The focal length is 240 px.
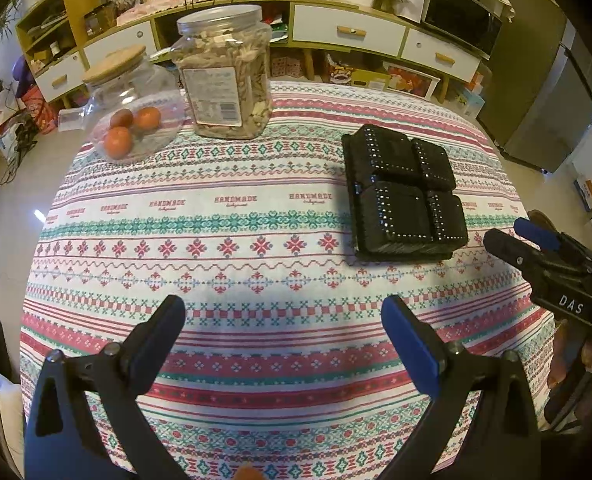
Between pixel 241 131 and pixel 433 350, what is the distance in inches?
10.23

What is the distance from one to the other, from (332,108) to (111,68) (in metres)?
0.284

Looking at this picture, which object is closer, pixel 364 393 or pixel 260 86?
pixel 364 393

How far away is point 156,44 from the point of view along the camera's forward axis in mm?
574

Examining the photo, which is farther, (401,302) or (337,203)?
(337,203)

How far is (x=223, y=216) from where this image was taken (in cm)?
20.7

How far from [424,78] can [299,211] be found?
119.4 cm

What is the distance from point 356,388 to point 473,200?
271mm

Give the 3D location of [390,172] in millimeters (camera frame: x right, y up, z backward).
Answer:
(70, 49, -161)

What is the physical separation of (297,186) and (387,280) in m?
0.122

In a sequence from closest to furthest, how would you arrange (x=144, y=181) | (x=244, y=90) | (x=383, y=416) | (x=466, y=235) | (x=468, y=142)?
(x=383, y=416) → (x=466, y=235) → (x=244, y=90) → (x=144, y=181) → (x=468, y=142)

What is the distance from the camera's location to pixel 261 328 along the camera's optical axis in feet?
0.551

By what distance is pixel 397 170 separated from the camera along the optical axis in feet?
0.531

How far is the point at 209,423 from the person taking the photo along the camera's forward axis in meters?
0.130

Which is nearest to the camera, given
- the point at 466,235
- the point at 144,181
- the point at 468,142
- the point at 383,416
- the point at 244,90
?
the point at 383,416

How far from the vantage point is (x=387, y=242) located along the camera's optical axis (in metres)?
0.150

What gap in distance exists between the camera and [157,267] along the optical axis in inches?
7.09

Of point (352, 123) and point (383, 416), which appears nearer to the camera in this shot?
point (383, 416)

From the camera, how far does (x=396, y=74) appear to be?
0.867 m

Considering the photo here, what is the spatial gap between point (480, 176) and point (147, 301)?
1.470 ft

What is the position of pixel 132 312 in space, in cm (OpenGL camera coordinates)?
(-13.7, -6.3, -16.0)

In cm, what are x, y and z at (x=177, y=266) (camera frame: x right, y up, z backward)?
(-9.9, -2.3, -18.2)

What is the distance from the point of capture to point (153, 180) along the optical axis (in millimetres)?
219
